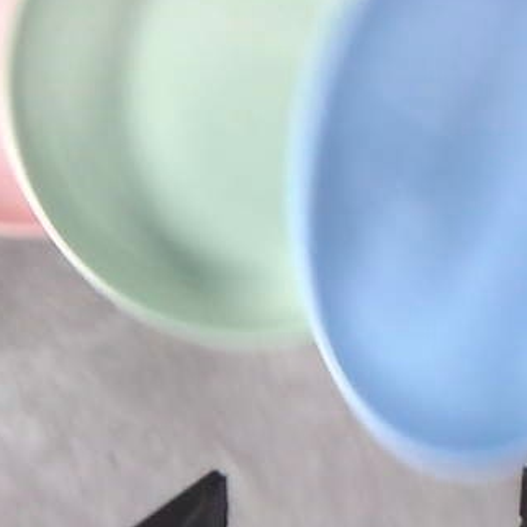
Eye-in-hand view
The blue plate seen at column 496, row 131 - up or down from the tool axis in the wrist image?
Answer:
up
Which way, and how far, should the hand shift sideways to be centered on the green plate seen at column 162, row 40 in millimeters? A rough figure will do.
Answer:
89 left
how far sideways is the blue plate seen at column 496, row 131 from the tool tip
[millimeters] A rough figure will do.
Answer:
47 right
Ignoring left-right and up-down, how far ahead of the fingers along the tool axis is the blue plate seen at column 496, row 131 in millimeters? A rough figure will do.
Answer:
180
In the end effector's frame, what's the up/down move from the current aim to the green plate seen at column 162, row 40 in millimeters? A rough figure will do.
Answer:
68 up
What's the camera's distance to the green plate seen at column 162, row 40 in millimeters? A rough figure will do.
Answer:
317
